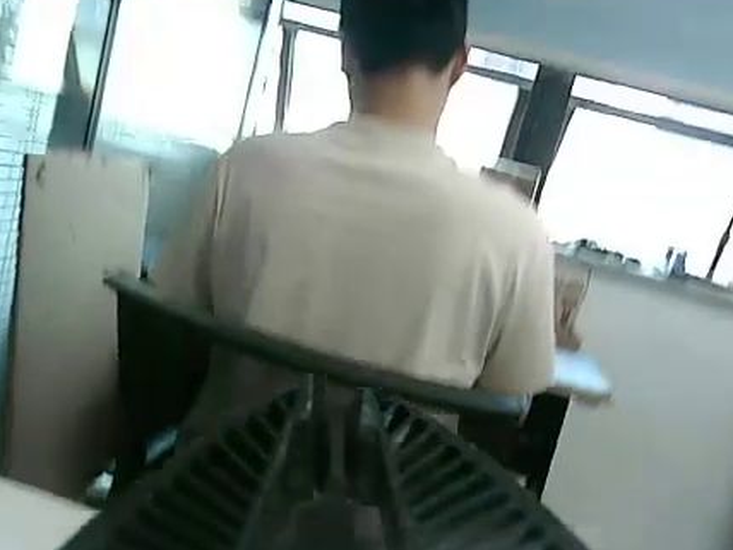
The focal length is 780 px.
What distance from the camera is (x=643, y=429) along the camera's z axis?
2.412m

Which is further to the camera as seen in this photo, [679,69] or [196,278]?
[679,69]

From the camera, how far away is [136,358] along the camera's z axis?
103.1 cm

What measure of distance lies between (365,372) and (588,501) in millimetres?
1826

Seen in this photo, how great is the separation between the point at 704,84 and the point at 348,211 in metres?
1.721

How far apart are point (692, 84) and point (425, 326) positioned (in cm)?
169.8

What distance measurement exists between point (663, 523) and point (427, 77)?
6.432ft

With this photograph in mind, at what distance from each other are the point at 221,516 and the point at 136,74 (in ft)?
5.720

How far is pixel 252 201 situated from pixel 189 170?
1.146m

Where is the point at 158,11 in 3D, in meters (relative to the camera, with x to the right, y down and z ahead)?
(-0.472, -0.598, 1.749)

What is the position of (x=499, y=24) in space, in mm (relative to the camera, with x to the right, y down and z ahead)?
(398, -752, 2344)

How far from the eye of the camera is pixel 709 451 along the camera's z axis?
2375 millimetres

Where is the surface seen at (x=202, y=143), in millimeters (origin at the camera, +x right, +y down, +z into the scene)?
(-446, -360, 2105)

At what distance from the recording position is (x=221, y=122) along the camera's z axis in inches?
87.16

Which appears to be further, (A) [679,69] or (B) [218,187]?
(A) [679,69]

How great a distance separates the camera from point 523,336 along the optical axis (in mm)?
1012

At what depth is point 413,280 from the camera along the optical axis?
3.064 feet

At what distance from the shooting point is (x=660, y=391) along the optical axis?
2387 millimetres

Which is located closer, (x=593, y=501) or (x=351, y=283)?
(x=351, y=283)

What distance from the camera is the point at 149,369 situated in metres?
1.023

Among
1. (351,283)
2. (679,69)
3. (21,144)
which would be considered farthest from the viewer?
(679,69)

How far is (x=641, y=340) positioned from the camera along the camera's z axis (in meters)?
2.384

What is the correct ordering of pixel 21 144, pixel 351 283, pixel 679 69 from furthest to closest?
pixel 679 69 → pixel 21 144 → pixel 351 283
